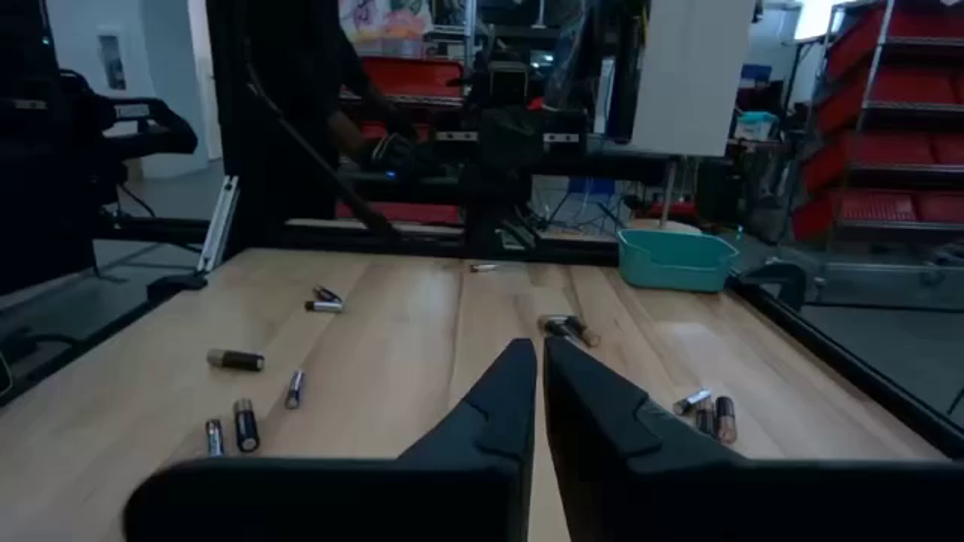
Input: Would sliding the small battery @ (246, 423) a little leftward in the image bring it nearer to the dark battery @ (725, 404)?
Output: No
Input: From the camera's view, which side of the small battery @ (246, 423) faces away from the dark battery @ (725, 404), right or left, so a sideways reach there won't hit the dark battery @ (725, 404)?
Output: Left
